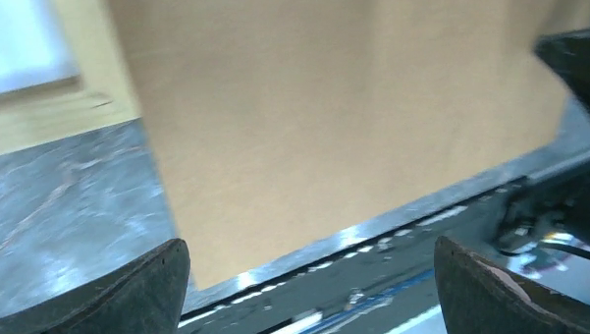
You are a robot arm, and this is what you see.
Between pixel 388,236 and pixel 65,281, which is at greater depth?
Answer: pixel 388,236
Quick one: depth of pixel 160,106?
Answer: ~0.183 m
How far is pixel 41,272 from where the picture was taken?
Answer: ~0.194 m
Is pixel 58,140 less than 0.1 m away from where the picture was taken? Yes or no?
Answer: no
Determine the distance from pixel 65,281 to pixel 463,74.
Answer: ~0.245 m
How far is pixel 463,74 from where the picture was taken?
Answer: ~0.258 m
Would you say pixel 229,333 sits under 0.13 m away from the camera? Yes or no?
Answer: no
